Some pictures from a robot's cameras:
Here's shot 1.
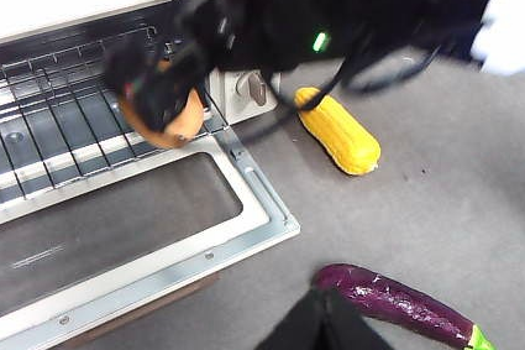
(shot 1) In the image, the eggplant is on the right.
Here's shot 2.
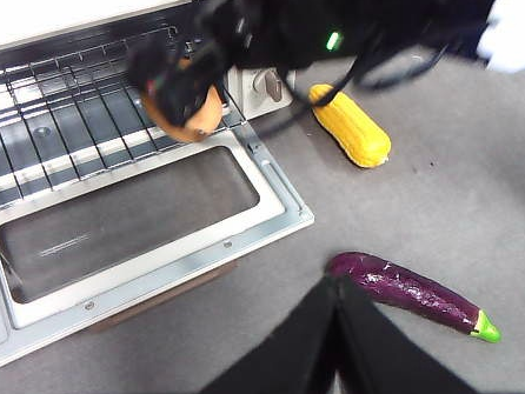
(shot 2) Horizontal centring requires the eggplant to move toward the left.
